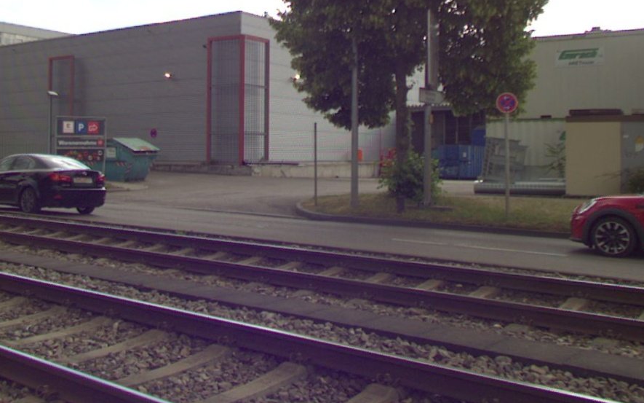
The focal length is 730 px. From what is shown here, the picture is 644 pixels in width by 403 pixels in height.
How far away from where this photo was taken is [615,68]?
24.8m

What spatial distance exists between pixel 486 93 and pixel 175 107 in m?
28.9

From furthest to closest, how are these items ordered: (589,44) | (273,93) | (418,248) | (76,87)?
(76,87), (273,93), (589,44), (418,248)

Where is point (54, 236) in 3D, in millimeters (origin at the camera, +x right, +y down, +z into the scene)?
(-4429, 581, 11703)

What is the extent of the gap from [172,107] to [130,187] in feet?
99.7

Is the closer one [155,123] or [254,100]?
[254,100]

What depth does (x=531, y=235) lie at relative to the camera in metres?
15.2

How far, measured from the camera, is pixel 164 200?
77.8 ft

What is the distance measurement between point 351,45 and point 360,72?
0.73m

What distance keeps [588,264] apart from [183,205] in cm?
1404

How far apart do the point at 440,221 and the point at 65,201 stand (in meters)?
8.21

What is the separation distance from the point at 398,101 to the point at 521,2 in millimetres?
3818

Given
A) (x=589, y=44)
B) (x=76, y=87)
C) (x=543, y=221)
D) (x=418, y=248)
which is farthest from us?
(x=76, y=87)

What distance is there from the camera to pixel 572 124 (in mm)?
22584

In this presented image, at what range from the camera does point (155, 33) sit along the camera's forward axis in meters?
45.7

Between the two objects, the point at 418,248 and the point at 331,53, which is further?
the point at 331,53

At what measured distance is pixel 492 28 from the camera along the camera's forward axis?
18.2 m

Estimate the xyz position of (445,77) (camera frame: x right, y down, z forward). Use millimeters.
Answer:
(3162, -3123, 19098)

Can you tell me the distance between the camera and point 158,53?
45686mm

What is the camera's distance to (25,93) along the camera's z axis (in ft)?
174

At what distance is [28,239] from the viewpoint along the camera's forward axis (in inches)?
403

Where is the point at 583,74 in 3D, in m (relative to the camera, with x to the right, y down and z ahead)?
(8.65, -4.16, 25.21)

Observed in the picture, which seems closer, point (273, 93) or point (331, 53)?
point (331, 53)
